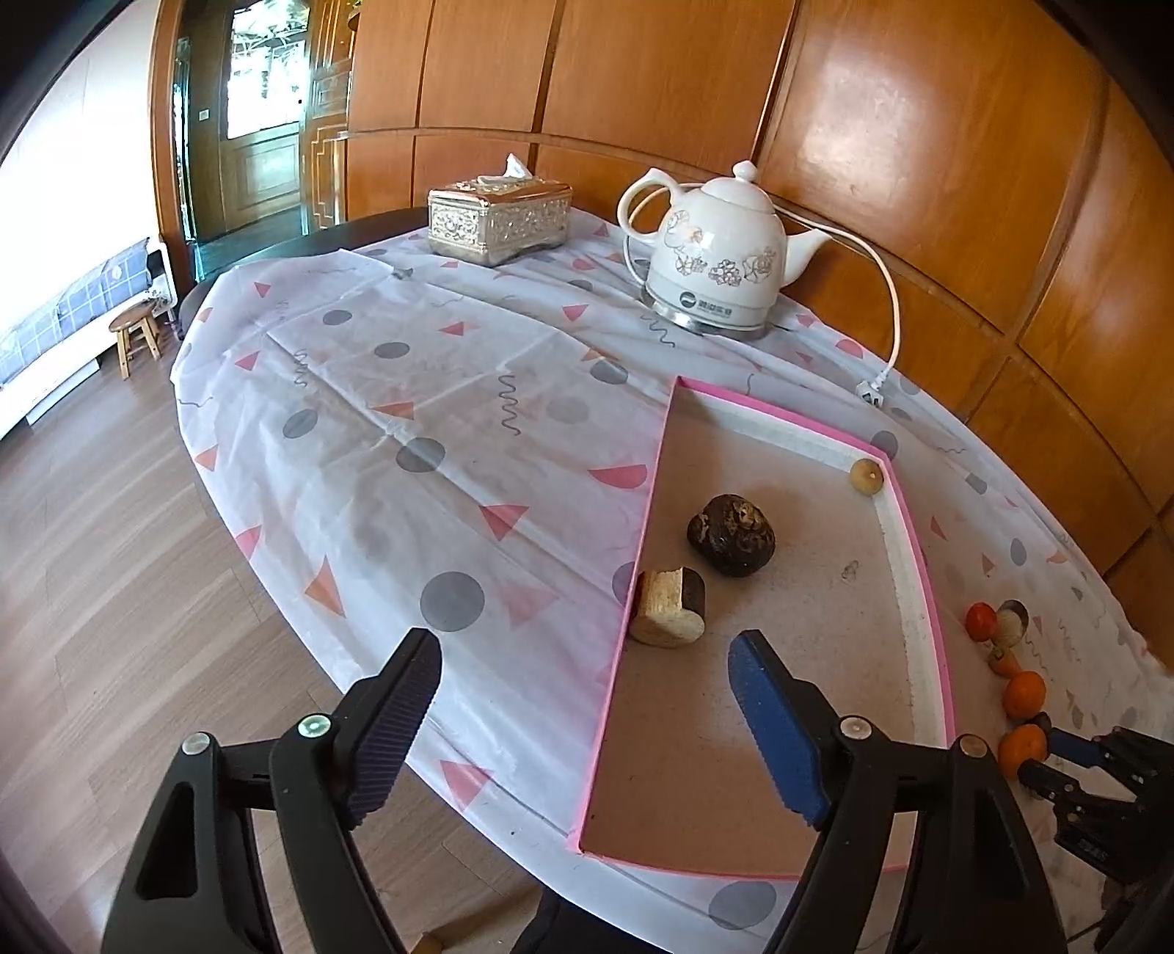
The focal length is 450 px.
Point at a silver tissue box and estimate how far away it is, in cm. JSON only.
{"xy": [486, 220], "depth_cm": 43.8}
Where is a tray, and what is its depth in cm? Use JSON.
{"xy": [682, 793], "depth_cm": 15.7}
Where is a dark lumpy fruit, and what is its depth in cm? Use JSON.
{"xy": [731, 531], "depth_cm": 22.4}
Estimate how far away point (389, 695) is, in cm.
8.1
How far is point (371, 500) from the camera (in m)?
0.23
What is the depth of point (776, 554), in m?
0.25
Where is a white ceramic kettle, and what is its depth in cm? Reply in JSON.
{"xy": [723, 253], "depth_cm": 37.5}
